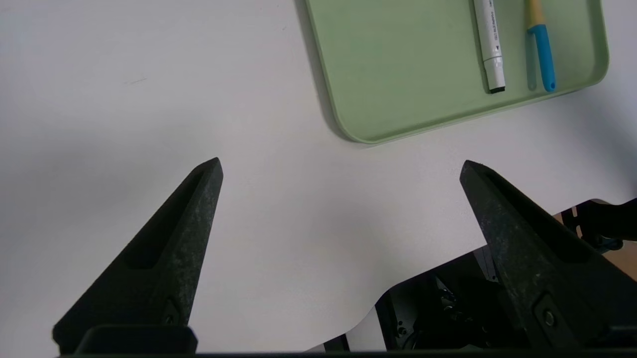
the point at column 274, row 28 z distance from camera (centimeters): 27.8
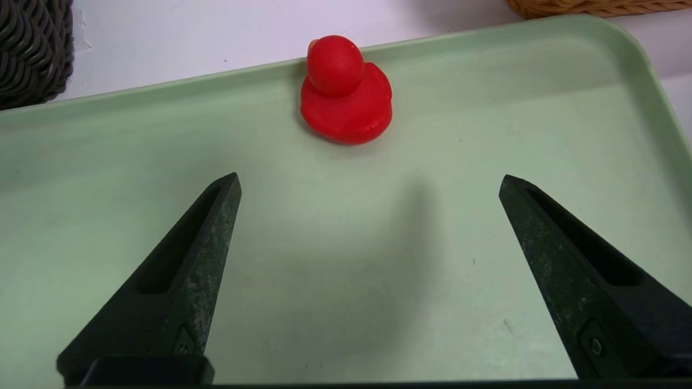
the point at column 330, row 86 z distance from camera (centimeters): 16.3
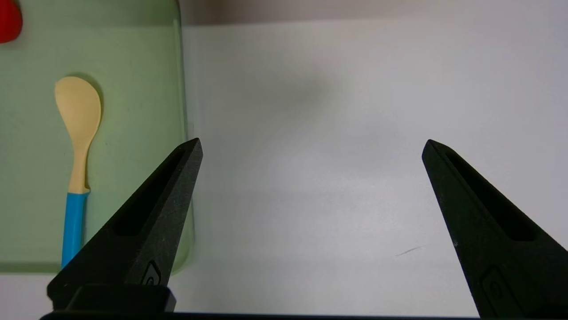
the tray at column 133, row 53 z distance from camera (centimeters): 25.4
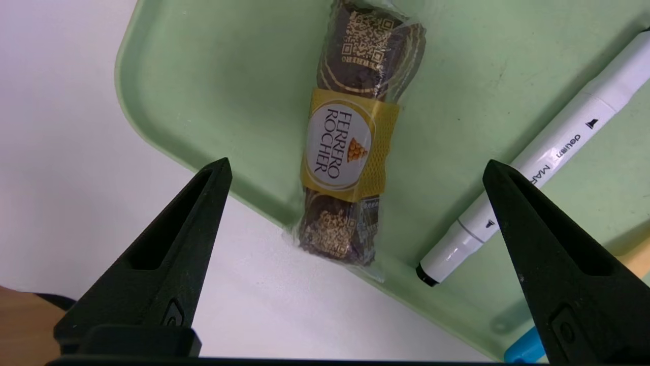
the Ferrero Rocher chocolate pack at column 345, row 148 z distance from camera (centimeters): 13.4
